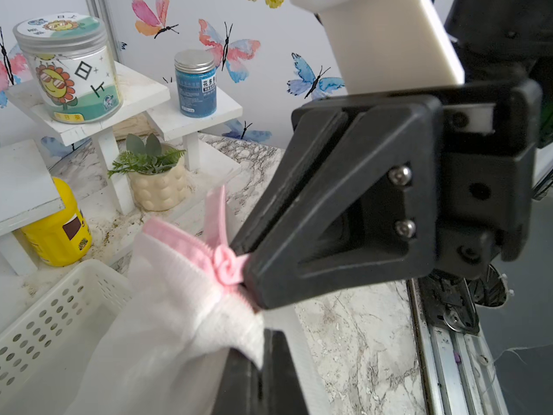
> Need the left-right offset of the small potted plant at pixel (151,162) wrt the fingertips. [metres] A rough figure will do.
0.17 m left
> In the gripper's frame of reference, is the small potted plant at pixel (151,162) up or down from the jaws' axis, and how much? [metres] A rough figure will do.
0.10 m down
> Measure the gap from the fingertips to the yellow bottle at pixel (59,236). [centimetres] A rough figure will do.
41 cm
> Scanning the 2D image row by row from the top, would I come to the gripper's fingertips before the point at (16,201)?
no
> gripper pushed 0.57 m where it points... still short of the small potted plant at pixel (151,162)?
no
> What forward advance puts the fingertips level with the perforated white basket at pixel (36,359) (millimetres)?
156 mm
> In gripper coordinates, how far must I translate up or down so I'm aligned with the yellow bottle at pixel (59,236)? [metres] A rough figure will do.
0.16 m down
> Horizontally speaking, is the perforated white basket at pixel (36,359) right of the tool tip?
no
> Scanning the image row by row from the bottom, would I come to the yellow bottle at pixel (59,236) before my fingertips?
no
